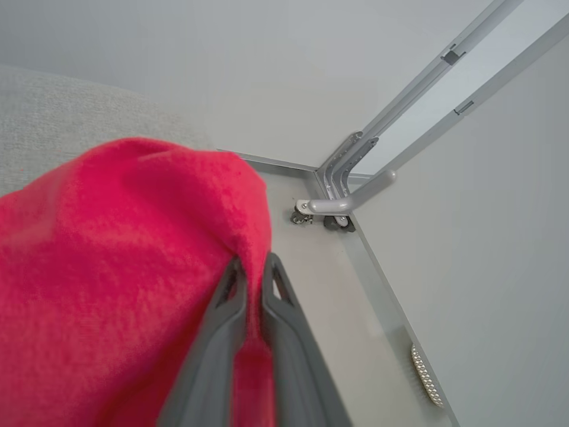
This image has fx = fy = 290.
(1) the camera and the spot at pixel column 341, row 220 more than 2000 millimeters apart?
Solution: No
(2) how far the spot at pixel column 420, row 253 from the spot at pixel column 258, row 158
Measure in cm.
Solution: 44.8 centimeters
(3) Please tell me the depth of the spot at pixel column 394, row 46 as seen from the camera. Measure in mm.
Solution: 604 millimeters
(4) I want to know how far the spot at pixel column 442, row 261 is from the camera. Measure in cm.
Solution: 64.4 centimeters
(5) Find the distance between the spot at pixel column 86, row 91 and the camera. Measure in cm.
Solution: 25.1 centimeters
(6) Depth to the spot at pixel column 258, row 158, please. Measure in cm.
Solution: 78.1 centimeters
